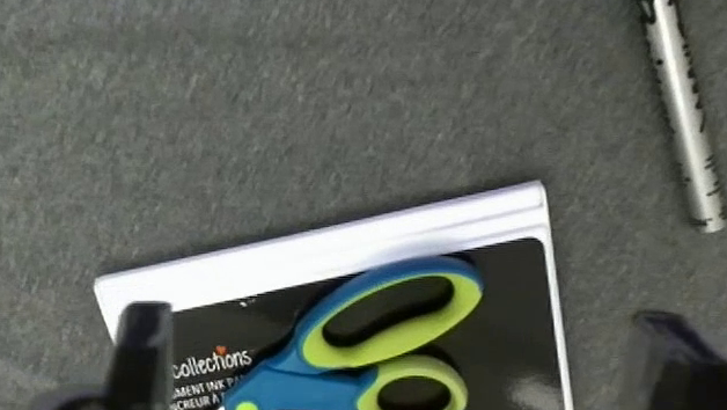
Is it the book near (514, 326) or pixel (687, 337) that's closer to the camera?
Answer:
pixel (687, 337)
I'm checking: pixel (484, 6) further than 800 mm from the camera?
Answer:
no
What's the camera's distance to pixel (352, 385)? Report lengths in millimeters. Roughly is fine.
Answer:
370 mm
Depth estimate for the pen near (676, 82), please. Report lengths in millimeters. Roughly is fine.
Answer:
352 mm
Estimate the camera's range to pixel (461, 75). Report lengths in millimeters. Roughly is fine.
Answer:
364 mm
Please tell me the depth of pixel (377, 358) as seen from the camera. Report lengths in millimeters. Roughly is fine.
Answer:
366 mm
the depth at pixel (16, 229)? Report lengths in millimeters. Roughly is fine.
Answer:
373 mm
